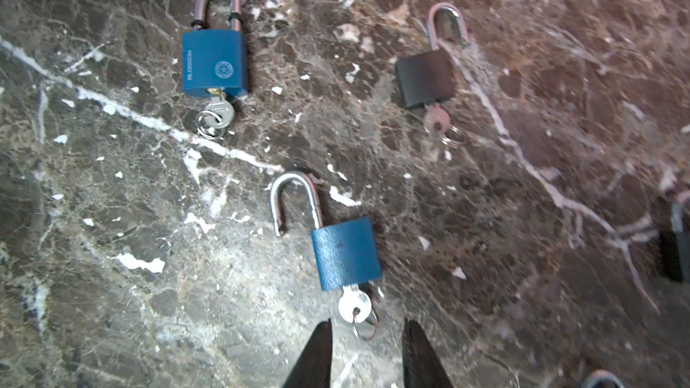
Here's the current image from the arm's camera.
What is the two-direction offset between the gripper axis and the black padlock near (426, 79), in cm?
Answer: right 3.9 cm, up 7.2 cm
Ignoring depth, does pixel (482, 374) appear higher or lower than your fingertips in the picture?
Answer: lower
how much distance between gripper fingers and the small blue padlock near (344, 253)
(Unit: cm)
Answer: approximately 5.8 cm
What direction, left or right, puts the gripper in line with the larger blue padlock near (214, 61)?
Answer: left
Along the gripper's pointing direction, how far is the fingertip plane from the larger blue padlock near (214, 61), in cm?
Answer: approximately 11.2 cm
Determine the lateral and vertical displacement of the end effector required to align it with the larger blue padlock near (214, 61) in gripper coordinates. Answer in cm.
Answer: left 9.0 cm, up 8.1 cm
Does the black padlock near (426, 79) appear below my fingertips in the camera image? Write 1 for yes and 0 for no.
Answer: 0
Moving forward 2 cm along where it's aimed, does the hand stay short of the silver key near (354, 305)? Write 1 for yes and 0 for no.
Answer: 1
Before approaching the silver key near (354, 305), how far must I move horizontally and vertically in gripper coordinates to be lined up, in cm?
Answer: left 0.5 cm, down 4.1 cm
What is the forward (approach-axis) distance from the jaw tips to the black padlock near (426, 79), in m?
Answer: approximately 0.106 m
